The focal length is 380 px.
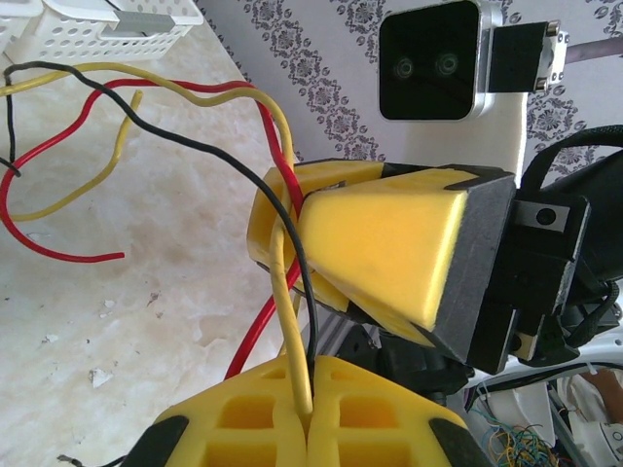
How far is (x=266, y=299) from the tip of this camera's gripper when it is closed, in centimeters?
34.9

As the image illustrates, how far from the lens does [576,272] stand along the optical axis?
0.608 feet

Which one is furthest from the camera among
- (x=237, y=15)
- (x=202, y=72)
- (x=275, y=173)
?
(x=237, y=15)

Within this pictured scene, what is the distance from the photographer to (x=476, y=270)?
105mm

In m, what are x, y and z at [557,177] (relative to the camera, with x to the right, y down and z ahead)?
(0.375, -0.088, 0.563)

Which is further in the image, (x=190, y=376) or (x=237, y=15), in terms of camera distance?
(x=237, y=15)

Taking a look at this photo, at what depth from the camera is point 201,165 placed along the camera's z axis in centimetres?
46.1

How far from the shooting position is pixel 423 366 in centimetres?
37.5

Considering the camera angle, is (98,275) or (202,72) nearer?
(98,275)

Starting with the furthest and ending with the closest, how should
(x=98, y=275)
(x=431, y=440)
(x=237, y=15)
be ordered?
(x=237, y=15)
(x=98, y=275)
(x=431, y=440)

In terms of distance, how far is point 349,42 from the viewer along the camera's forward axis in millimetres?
631

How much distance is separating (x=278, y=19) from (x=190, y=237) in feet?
1.550

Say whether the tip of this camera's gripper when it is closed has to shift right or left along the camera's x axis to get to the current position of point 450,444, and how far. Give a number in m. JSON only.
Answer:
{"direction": "right", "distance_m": 0.021}

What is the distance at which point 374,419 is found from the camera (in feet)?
0.239

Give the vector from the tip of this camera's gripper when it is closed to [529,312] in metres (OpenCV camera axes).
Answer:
(0.077, -0.008, 0.037)

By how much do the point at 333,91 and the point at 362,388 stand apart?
0.660 meters

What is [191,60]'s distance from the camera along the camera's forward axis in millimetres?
549

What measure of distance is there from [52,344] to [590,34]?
693mm

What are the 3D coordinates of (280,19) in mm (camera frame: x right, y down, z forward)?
(-42, -379, 665)

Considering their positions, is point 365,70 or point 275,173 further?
point 365,70

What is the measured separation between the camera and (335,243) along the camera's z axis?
89 mm

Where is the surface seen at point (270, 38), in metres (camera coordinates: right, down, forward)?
(-0.063, -0.356, 0.683)

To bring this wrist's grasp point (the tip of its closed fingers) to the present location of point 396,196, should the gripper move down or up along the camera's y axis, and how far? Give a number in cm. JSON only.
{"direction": "up", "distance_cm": 4.4}

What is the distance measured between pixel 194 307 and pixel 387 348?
0.205 meters

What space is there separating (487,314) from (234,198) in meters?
0.384

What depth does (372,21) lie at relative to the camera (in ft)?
1.992

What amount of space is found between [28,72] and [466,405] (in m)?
0.790
